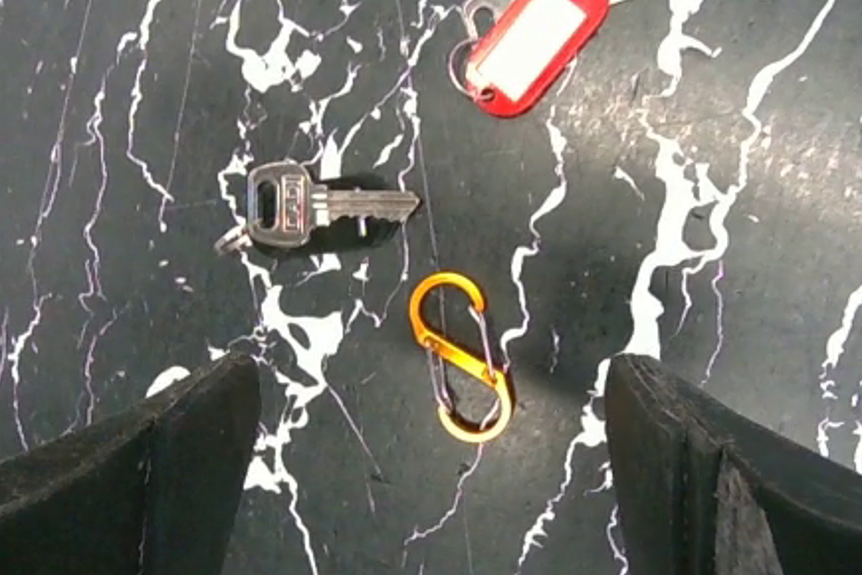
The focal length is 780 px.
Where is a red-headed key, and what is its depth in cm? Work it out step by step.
Location: (557, 12)
Endpoints: (505, 8), (567, 60)
Span in pixels = √((567 − 505)² + (60 − 8)²) = 81 px
True span ≈ 2.2 cm
Distance = focal length × true span ÷ span in pixels = 780 × 2.2 ÷ 81 = 21.2 cm
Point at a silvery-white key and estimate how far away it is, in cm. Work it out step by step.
Location: (306, 207)
Endpoints: (249, 202), (415, 209)
Span in pixels = √((415 − 249)² + (209 − 202)²) = 166 px
True span ≈ 5.1 cm
Distance = focal length × true span ÷ span in pixels = 780 × 5.1 ÷ 166 = 24.0 cm
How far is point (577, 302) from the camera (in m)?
0.224
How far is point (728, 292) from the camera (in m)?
0.216
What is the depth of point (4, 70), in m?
0.250
